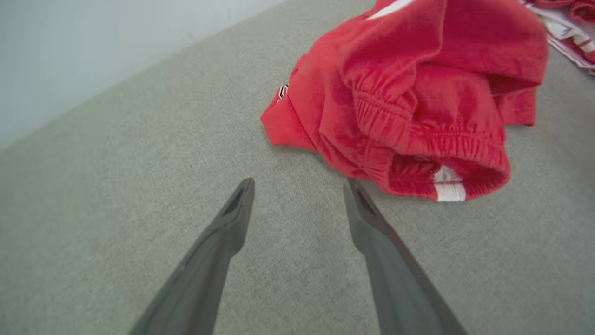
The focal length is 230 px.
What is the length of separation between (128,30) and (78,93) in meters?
0.139

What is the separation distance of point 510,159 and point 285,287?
7.45 inches

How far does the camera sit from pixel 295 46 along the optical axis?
24.5cm

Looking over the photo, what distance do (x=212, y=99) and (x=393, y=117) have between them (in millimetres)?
172

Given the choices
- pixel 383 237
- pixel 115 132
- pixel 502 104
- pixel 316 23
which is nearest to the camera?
pixel 383 237

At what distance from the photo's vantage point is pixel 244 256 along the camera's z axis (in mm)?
146

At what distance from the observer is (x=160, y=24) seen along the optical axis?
1.229 ft

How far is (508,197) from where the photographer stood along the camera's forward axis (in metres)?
0.156

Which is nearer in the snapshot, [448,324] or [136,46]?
[448,324]

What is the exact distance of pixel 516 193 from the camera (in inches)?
6.19

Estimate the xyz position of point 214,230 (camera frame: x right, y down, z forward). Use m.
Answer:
(-0.027, 0.023, 0.076)

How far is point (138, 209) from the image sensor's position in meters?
0.168

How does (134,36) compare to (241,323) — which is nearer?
(241,323)

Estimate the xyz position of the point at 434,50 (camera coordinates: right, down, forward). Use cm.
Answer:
(5.8, -4.7, 9.4)

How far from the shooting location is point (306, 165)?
17.2 centimetres

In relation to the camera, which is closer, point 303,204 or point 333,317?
point 333,317

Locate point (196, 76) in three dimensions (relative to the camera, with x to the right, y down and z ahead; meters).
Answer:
(-0.105, -0.089, 0.239)

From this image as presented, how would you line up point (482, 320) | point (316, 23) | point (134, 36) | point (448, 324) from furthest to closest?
1. point (134, 36)
2. point (316, 23)
3. point (482, 320)
4. point (448, 324)

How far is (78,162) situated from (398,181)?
0.267 meters

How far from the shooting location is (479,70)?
4.71 inches

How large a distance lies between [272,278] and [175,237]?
0.238 feet

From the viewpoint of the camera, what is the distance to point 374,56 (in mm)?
107

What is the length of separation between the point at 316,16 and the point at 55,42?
375mm
